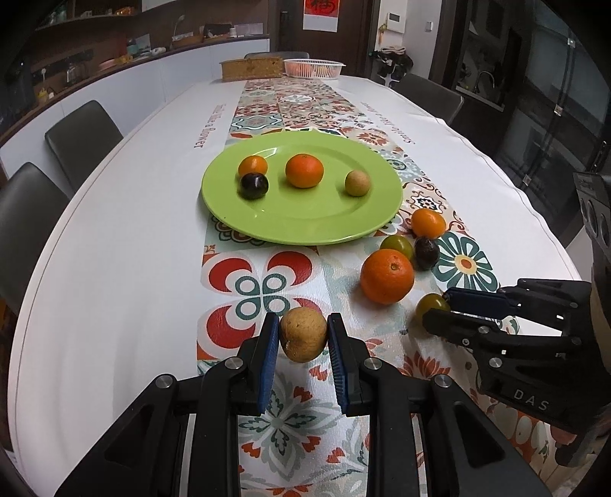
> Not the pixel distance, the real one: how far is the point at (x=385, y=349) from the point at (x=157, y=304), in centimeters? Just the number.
17.6
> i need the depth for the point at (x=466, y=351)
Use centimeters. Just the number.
14.4
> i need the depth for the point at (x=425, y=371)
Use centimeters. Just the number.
13.7
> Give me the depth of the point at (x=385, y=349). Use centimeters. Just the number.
14.8
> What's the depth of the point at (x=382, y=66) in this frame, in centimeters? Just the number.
147.0
